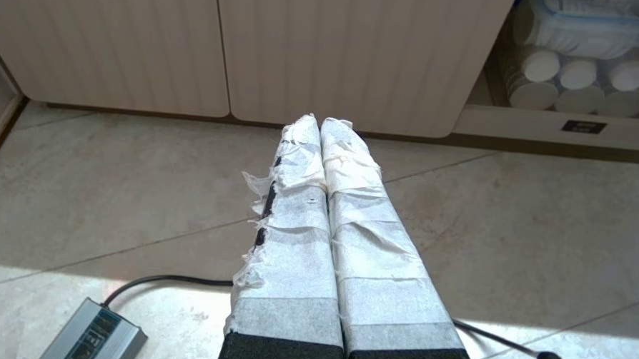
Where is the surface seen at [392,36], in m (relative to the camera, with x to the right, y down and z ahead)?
(0.113, -0.223, 0.733)

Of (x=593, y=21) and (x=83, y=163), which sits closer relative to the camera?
(x=593, y=21)

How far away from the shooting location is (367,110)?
34.59 inches

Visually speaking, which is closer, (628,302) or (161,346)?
(161,346)

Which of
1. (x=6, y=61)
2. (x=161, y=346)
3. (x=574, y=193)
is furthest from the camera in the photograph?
(x=574, y=193)

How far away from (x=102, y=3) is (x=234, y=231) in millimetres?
440

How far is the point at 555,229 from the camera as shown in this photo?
0.894 metres

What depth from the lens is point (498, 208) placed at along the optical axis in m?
0.912

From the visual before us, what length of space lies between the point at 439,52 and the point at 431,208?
0.296 metres

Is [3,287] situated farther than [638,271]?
No

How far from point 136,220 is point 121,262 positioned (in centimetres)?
8.3

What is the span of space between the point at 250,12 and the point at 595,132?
67.7 centimetres

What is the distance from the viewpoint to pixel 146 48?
779 mm

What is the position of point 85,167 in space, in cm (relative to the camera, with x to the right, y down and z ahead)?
(-46.4, -2.3, 88.8)

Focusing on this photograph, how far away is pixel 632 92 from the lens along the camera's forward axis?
2.901 feet

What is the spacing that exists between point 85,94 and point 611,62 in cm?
96.9

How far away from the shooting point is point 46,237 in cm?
79.8

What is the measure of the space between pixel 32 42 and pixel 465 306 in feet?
2.862

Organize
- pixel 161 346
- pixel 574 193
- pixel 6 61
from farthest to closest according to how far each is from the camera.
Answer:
pixel 574 193 > pixel 6 61 > pixel 161 346

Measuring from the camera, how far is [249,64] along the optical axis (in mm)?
799

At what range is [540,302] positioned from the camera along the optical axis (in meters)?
0.810

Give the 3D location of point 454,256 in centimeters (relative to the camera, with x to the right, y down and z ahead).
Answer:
(23.5, 13.5, 84.5)

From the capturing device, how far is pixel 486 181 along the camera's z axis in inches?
37.24
